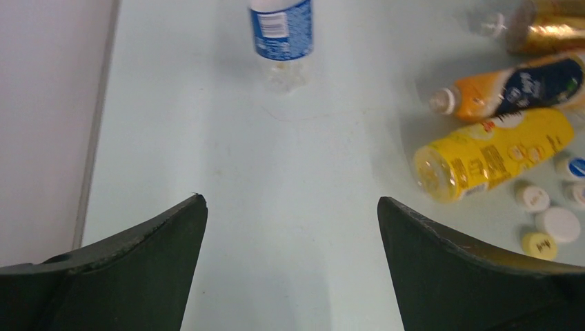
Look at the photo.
- Work out how far the dark-blue label seen at [541, 86] is from the camera's viewpoint. In metres, please. Return JSON.
- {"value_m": 0.336}
- Tell me which way, left or right, the TCP should go for the dark-blue label seen at [541, 86]. Return JSON.
- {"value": "right"}
